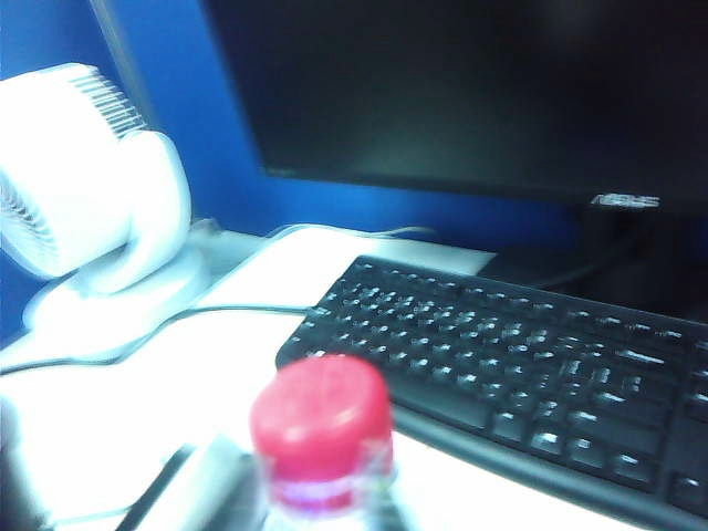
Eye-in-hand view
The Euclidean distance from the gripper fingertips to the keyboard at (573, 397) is 0.281 meters.
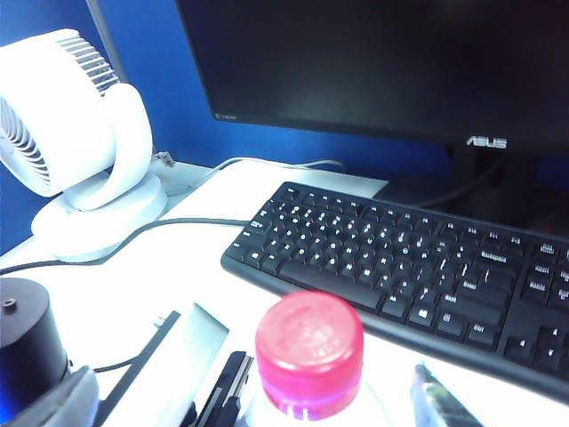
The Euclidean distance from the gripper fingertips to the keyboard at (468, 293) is 0.305 meters.
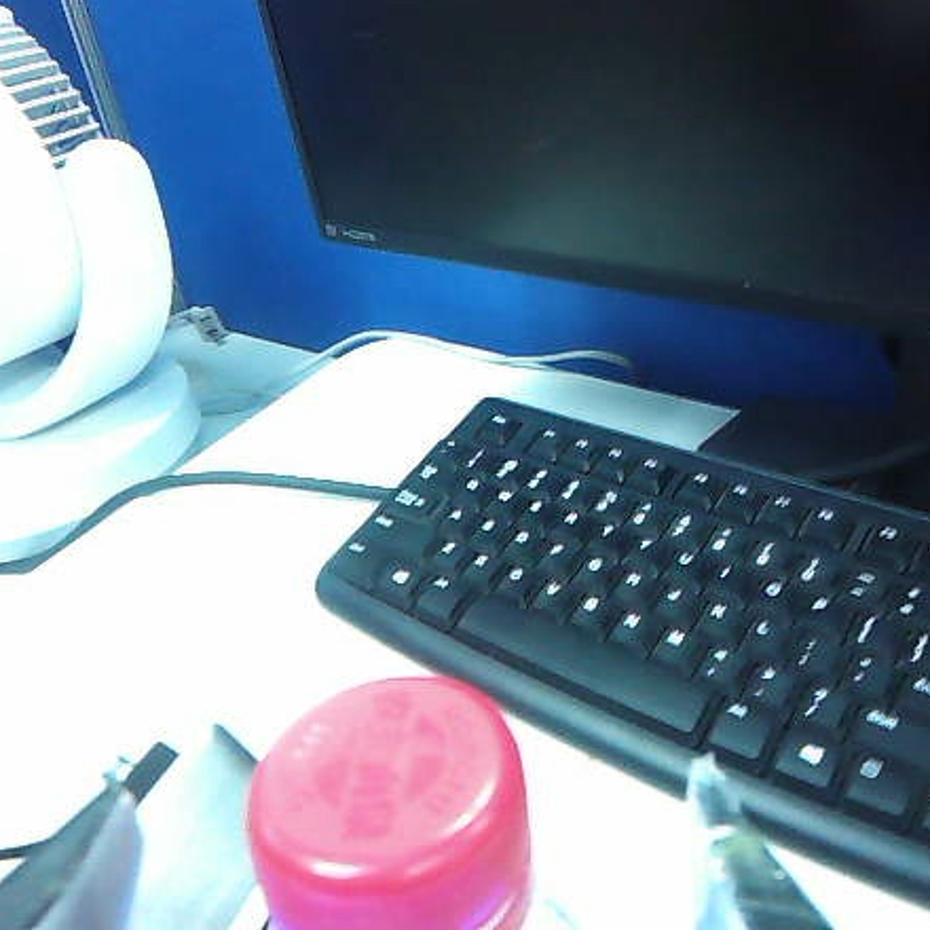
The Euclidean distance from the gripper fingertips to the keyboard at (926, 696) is 0.293 meters.
